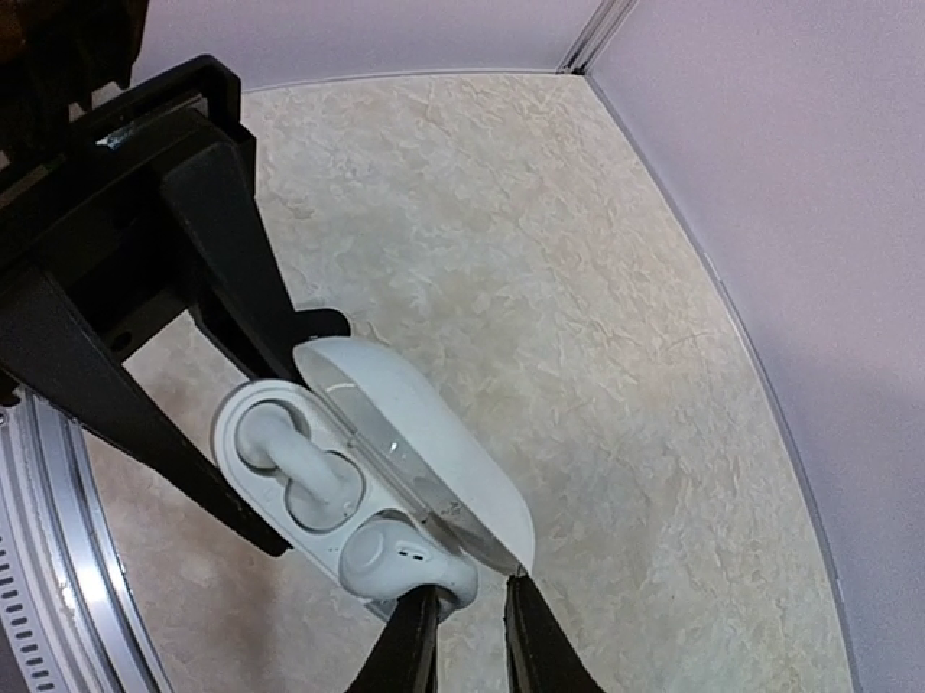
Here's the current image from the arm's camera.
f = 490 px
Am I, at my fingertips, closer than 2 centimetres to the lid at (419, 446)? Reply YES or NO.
NO
